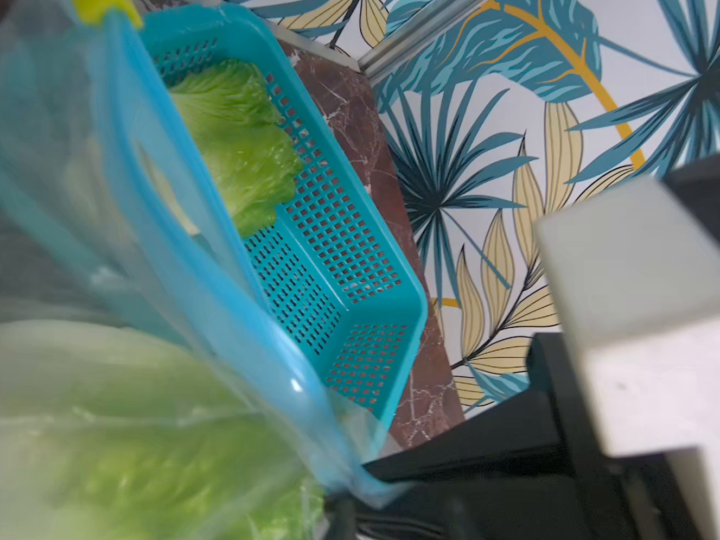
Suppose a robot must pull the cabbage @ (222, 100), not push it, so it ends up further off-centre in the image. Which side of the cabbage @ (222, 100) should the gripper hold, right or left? left
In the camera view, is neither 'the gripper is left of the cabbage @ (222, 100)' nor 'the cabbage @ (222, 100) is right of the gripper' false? no
